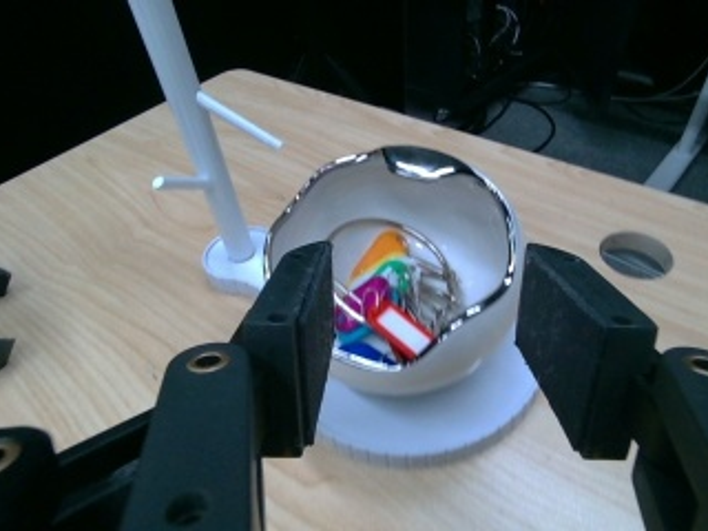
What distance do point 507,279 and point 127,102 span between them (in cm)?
93.0

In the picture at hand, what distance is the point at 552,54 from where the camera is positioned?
172.5 centimetres

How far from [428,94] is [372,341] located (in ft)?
4.856

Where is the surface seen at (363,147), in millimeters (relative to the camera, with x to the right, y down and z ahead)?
(11, -118, 479)

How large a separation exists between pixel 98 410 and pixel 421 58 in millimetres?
1441

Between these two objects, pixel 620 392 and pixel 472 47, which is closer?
pixel 620 392

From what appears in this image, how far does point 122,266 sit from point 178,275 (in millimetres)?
53

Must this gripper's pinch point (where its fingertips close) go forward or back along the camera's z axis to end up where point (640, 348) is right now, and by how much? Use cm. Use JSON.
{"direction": "back", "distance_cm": 4.3}

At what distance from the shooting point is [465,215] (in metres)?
0.281

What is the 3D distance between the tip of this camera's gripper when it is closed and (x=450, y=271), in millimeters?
197

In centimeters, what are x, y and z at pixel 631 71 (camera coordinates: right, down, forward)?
(107.2, -74.9, 177.1)

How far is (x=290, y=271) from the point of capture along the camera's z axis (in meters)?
0.094

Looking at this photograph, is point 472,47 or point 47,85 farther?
point 472,47

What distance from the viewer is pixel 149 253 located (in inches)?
15.94

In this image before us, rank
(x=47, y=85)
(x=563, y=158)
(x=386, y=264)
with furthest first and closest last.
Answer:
(x=563, y=158)
(x=47, y=85)
(x=386, y=264)

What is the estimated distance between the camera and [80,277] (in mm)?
395

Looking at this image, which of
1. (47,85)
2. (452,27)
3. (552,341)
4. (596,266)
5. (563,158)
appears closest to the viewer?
(552,341)

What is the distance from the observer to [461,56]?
145.8 cm

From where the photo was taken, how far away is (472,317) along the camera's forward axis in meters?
0.203

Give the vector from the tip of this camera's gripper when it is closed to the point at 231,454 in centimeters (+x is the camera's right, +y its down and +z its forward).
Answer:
(-3.0, 1.4, -5.9)

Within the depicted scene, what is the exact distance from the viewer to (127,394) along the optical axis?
31.0cm

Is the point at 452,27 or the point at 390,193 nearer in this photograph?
the point at 390,193

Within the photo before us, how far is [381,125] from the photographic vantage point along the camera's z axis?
1.653ft

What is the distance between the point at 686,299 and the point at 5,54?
3.127 ft

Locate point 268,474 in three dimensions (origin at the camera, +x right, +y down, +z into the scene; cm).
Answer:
(-4.5, 11.1, 26.0)

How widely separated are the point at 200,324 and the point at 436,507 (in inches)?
7.81

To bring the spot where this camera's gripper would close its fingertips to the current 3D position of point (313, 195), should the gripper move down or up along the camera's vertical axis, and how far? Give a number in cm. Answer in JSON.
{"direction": "up", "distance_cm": 4.6}
